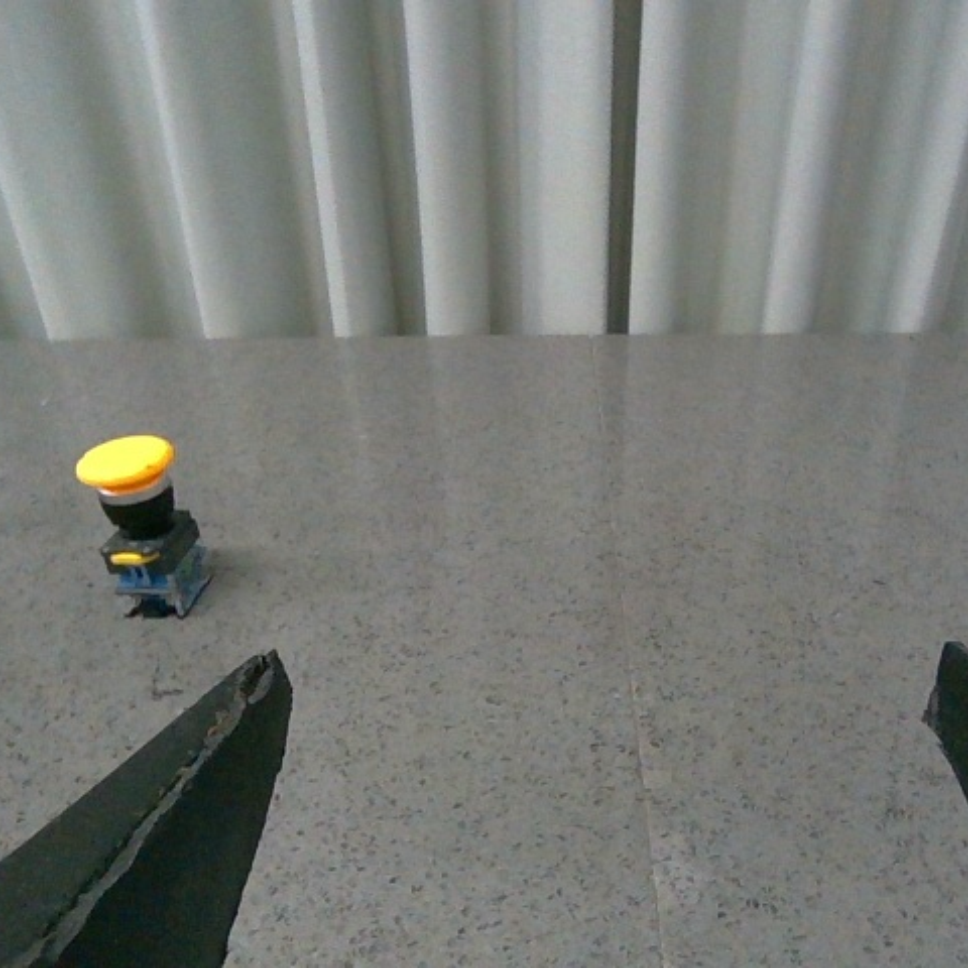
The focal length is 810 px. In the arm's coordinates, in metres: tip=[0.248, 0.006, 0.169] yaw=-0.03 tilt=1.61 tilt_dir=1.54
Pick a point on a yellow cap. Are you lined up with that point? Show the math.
Yellow cap: at (122, 464)
Going straight down, the gripper lands: below the image
Gap right in the image ≈ -0.181 m
Gap up in the image ≈ 0.223 m
Image right, in the arm's axes = (cos(yaw), sin(yaw)) = (cos(-0.03), sin(-0.03)) = (1.000, -0.030)
Image up, in the arm's axes = (-sin(yaw), cos(yaw)) = (0.030, 1.000)
Move = gap right × image right + gap up × image up = -0.181 × (1.000, -0.030) + 0.223 × (0.030, 1.000) = (-0.174, 0.228) m
Target = tip + move = (0.248, 0.006) + (-0.174, 0.228) = (0.074, 0.234) m
Distance to move = √((-0.174)² + 0.228²) = 0.287 m
Lined up (within 0.02 m)? 0.287 ≥ 0.02, so no
